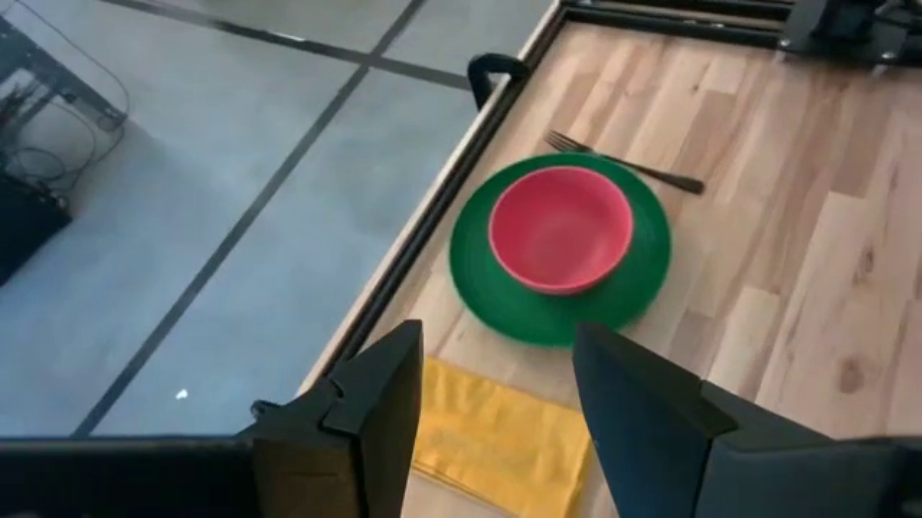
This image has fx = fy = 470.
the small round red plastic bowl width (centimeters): 14
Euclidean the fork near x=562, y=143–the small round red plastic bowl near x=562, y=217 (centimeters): 13
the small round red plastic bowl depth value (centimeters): 54
